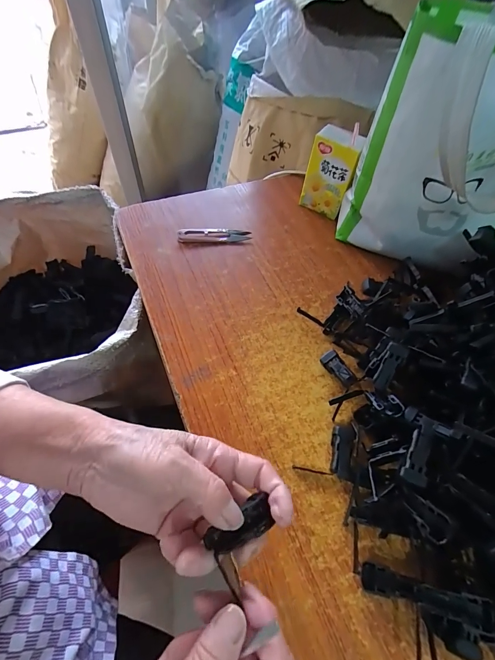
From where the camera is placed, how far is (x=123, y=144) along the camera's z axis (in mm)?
1156

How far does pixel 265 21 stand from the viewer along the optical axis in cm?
55.8

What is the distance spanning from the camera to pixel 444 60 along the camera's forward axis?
0.254 metres

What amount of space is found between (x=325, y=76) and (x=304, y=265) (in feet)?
1.066

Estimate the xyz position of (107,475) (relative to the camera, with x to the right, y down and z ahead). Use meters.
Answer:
(-0.093, 0.097, 0.212)

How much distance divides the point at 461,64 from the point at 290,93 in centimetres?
42.5

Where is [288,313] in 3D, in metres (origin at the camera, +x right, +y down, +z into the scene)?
(0.052, -0.021, 0.396)

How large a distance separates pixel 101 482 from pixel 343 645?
0.215 metres

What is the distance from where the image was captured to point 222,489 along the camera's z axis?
0.663 feet

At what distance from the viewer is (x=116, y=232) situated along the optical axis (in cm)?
47.0

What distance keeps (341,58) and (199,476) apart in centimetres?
57.3

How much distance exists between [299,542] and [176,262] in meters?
0.344

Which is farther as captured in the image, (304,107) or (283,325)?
(304,107)

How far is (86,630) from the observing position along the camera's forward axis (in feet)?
0.951

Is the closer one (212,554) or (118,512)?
(212,554)

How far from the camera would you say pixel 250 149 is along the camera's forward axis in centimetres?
67.2

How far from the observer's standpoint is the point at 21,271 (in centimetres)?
56.1

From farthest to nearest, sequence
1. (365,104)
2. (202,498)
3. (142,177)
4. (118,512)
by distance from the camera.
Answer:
(142,177), (365,104), (118,512), (202,498)

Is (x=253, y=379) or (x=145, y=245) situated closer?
(x=253, y=379)

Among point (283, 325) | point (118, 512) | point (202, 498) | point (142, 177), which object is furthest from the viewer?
point (142, 177)

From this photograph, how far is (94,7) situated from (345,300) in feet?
3.454

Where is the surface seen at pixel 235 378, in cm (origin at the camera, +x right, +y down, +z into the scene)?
(-1.3, 5.3, 34.7)

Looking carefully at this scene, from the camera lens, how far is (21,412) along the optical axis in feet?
0.771
